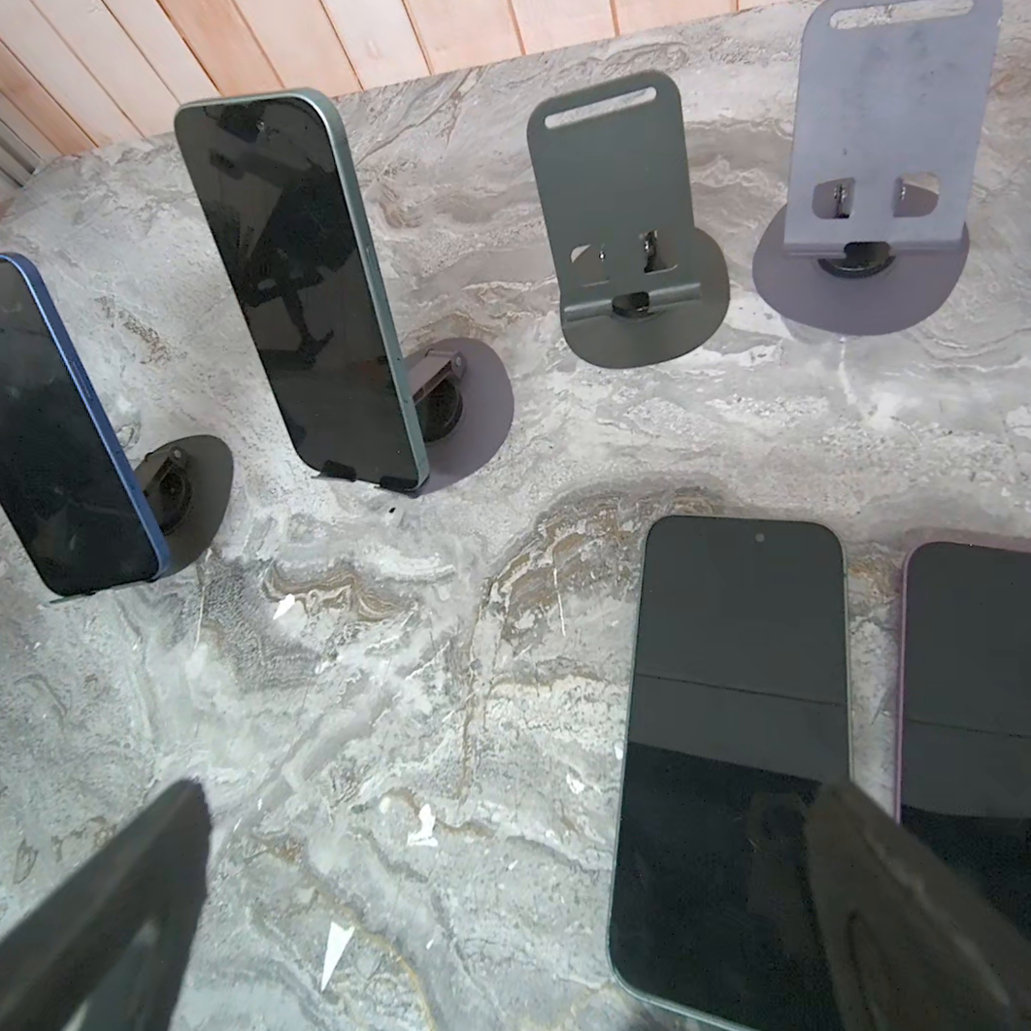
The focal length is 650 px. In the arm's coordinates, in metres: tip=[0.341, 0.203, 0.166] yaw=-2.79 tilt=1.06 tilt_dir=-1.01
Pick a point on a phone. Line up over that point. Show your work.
Phone: at (263, 146)
Spot straight below the gripper: (674, 859)
Error right in the image ≈ -0.089 m
Error up in the image ≈ 0.186 m
Image right, in the arm's axes = (cos(yaw), sin(yaw)) = (cos(-2.79), sin(-2.79)) = (-0.939, -0.344)
Image up, in the arm's axes = (-sin(yaw), cos(yaw)) = (0.344, -0.939)
Move = error right × image right + error up × image up = -0.089 × (-0.939, -0.344) + 0.186 × (0.344, -0.939) = (0.148, -0.144) m
Goal = tip + move = (0.341, 0.203) + (0.148, -0.144) = (0.489, 0.059) m
Length of the move = √(0.148² + (-0.144)²) = 0.206 m
Already lined up (within 0.02 m)? 0.206 ≥ 0.02, so no
